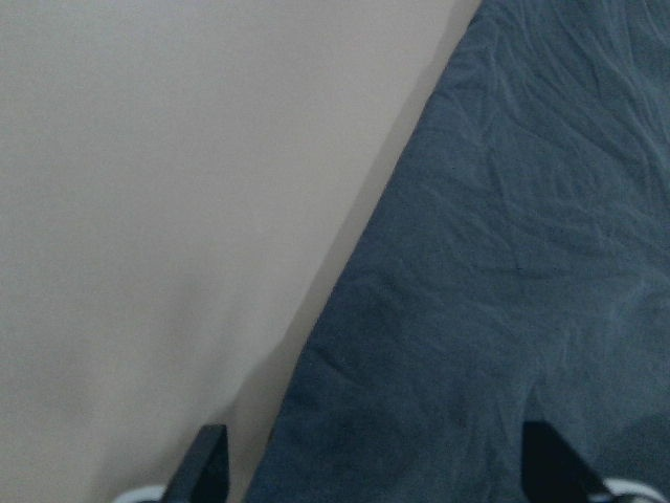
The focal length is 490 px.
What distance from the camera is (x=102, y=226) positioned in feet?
0.562

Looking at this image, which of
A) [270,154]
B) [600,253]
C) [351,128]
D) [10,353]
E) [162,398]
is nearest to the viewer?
[10,353]

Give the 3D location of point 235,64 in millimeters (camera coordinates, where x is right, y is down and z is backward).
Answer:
(-41, -78, -201)

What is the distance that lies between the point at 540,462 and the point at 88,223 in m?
0.161

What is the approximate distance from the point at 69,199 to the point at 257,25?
10.8 centimetres

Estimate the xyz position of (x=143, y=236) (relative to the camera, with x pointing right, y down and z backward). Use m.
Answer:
(-0.070, -0.007, -0.179)

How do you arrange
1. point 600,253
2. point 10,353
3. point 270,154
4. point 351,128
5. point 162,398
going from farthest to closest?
point 600,253 → point 351,128 → point 270,154 → point 162,398 → point 10,353

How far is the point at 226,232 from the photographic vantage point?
19.6 cm

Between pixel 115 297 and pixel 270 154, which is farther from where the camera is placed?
pixel 270 154

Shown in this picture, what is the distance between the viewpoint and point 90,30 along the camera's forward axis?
0.172 metres

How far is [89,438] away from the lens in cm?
16.7

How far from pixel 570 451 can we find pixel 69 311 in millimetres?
159

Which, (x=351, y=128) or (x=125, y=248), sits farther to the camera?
(x=351, y=128)

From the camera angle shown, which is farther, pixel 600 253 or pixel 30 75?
pixel 600 253

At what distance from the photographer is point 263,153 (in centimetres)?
20.5

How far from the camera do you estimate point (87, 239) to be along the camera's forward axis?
6.66 inches

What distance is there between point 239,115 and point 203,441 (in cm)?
12.8

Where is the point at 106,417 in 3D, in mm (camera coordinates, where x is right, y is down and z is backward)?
(-80, 57, -171)

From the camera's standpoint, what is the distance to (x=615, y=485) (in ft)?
0.903

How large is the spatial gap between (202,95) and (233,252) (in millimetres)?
62

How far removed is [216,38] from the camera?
0.198 metres

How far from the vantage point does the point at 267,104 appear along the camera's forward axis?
0.208 meters

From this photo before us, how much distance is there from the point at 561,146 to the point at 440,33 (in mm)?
104
